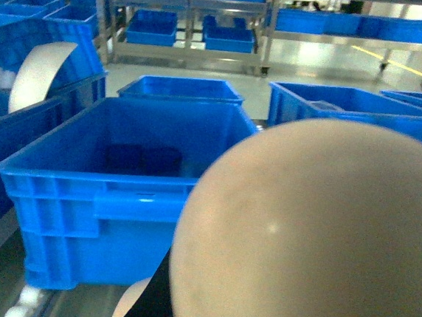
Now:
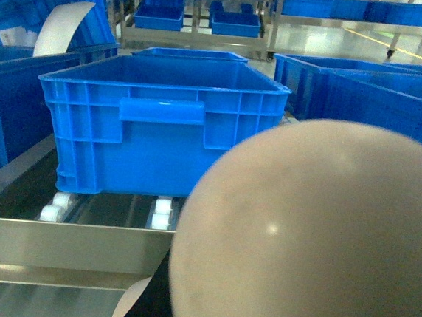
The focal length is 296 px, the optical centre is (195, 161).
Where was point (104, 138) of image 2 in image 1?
[78, 232]
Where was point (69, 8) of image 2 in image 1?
[49, 50]
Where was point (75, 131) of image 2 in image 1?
[44, 226]
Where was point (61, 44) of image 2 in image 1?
[39, 93]
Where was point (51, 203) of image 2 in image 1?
[17, 302]
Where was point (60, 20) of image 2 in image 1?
[38, 65]
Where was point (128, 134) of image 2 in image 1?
[106, 227]
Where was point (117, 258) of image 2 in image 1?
out of view
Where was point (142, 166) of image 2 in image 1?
[122, 259]
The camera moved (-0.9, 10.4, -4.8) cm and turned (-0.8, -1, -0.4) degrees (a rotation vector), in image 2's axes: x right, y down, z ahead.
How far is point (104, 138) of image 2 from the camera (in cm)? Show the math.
Same point in image 1: (78, 232)
Lens distortion: small
With the camera's turn undone = (78, 232) rotated by (0.8, 1, 0.4) degrees = (84, 226)
Parallax in y = 226 − 138 = 88 px
Pixels from centre = 226 − 161 = 65 px
Depth = (focal length × move down − pixels from centre × move ahead) / parallax = (296 × 10.4 − 65 × (-4.8)) / 88 = (3078.4 − (-312)) / 88 = 3390.4 / 88 = 38.5 cm
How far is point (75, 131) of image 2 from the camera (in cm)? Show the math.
Same point in image 1: (44, 226)
Lens distortion: small
With the camera's turn undone = (44, 226) rotated by (0.8, 1, 0.4) degrees = (50, 220)
Parallax in y = 220 − 131 = 89 px
Pixels from centre = 220 − 161 = 59 px
Depth = (focal length × move down − pixels from centre × move ahead) / parallax = (296 × 10.4 − 59 × (-4.8)) / 89 = (3078.4 − (-283.2)) / 89 = 3361.6 / 89 = 37.8 cm
